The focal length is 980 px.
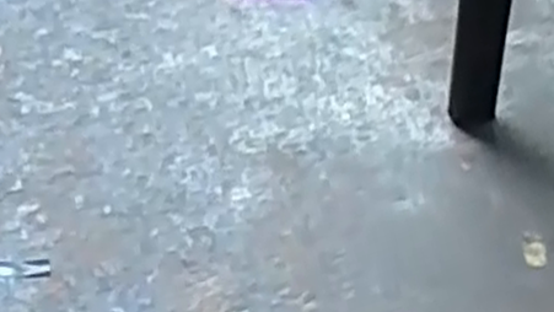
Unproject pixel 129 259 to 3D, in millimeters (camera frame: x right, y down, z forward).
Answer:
(-152, 107, 1004)

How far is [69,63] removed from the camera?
126.5cm

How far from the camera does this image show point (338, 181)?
3.585 ft

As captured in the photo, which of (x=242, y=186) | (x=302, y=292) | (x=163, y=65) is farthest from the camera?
(x=163, y=65)

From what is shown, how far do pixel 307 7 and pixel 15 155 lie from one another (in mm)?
442

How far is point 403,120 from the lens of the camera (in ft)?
3.757

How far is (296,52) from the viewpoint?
1.253 metres

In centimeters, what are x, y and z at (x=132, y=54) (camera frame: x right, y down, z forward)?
(-19.0, -13.3, 128.0)

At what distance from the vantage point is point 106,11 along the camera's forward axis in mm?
1374

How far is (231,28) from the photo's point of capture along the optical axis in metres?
1.314

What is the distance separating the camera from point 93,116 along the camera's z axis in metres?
1.190

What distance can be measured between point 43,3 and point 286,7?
0.349 metres

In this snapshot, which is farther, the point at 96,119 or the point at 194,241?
the point at 96,119

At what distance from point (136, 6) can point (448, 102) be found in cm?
47.3

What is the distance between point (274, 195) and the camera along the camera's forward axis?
3.547ft

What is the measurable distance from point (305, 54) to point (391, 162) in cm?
21.1

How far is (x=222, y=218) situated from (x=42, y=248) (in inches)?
7.71

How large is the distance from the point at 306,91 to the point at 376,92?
0.086 meters

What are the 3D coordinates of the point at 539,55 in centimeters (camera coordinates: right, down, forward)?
(32.5, -12.4, 122.0)

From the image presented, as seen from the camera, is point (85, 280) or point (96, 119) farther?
point (96, 119)

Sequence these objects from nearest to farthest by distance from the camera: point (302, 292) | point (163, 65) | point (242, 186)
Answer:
point (302, 292) < point (242, 186) < point (163, 65)

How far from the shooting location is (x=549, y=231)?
1.011 metres
